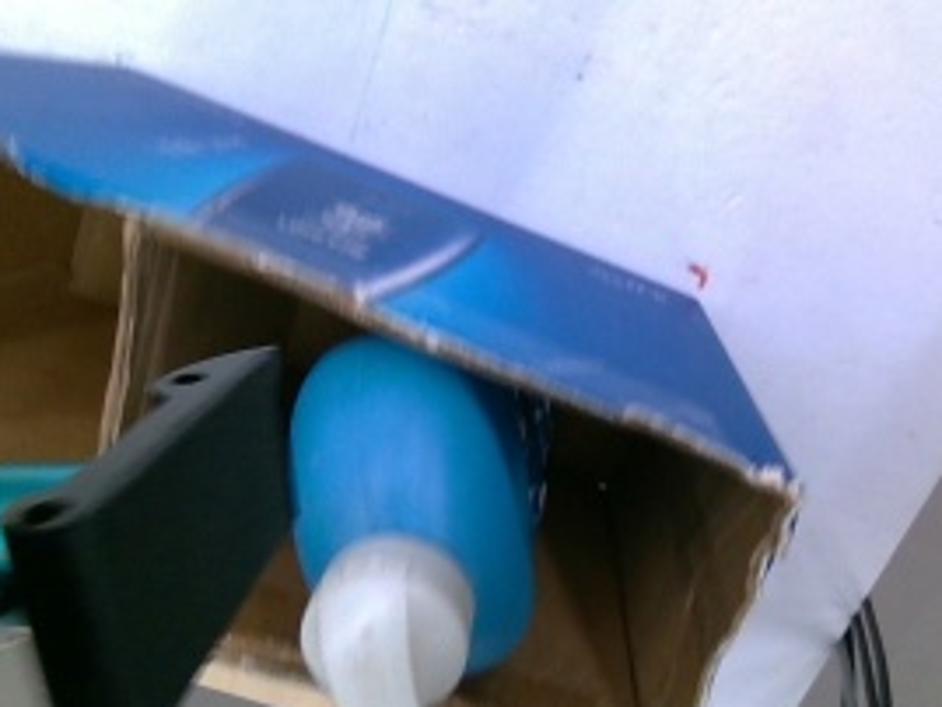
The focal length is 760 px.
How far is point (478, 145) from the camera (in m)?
0.303
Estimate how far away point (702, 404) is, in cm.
18.5
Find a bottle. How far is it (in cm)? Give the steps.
Location: (418, 439)
Edges: (299, 544), (530, 544)
Size in pixels = 530 - 299 = 231 px
Actual size ≈ 5.1 cm
Distance = focal length × actual size / size in pixels = 760 × 5.1 / 231 = 16.8 cm
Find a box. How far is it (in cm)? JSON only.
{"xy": [292, 250], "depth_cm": 16.3}
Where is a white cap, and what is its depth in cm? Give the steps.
Location: (386, 624)
Edges: (334, 702), (446, 554)
Size in pixels = √((446 - 334)² + (702 - 554)²) = 186 px
Actual size ≈ 3.4 cm
Distance = focal length × actual size / size in pixels = 760 × 3.4 / 186 = 13.9 cm
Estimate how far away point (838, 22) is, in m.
0.288
